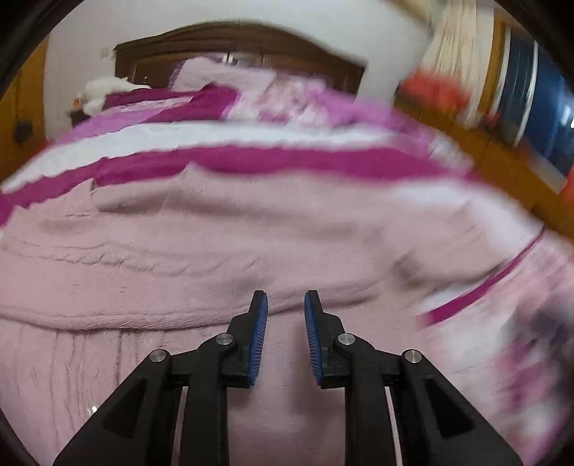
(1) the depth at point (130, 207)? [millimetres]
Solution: About 171mm.
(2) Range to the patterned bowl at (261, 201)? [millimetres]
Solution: I can't answer that: there isn't a patterned bowl in the photo.
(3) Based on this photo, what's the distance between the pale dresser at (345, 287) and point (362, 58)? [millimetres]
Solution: There isn't a pale dresser in this view.
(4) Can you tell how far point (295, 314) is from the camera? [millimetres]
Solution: Looks like 131mm.
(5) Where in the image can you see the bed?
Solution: (251, 140)
